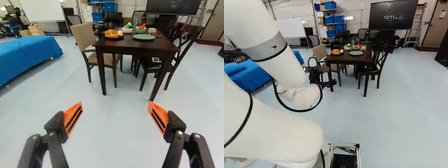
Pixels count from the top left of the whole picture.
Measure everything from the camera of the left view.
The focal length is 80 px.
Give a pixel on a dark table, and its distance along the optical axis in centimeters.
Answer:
(131, 43), 81.9 centimeters

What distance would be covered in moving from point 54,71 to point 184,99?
240.4 centimetres

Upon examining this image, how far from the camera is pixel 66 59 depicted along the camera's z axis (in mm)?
2163

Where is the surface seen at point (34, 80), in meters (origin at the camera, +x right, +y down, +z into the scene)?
(-1.497, -0.126, 1.529)

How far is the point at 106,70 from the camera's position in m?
1.735

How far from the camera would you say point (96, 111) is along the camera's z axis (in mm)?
1052

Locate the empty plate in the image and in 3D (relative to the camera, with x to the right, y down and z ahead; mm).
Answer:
[144, 37], at (335, -569, 953)

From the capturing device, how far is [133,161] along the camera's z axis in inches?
27.32

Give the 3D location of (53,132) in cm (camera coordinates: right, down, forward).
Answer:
(-7.6, 5.7, 10.3)

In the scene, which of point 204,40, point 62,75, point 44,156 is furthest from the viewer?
point 204,40

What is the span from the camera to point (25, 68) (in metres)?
1.557

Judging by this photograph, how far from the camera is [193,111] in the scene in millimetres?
1039

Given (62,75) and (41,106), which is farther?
(62,75)

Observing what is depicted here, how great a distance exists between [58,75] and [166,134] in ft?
6.422

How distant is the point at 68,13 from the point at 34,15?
159.9 cm

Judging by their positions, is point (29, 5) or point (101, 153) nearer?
point (101, 153)

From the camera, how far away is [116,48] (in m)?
0.778

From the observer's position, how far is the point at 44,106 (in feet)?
3.640

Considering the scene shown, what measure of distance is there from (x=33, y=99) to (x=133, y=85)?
1522mm

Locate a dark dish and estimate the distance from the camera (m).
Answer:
[114, 38], 0.933 m
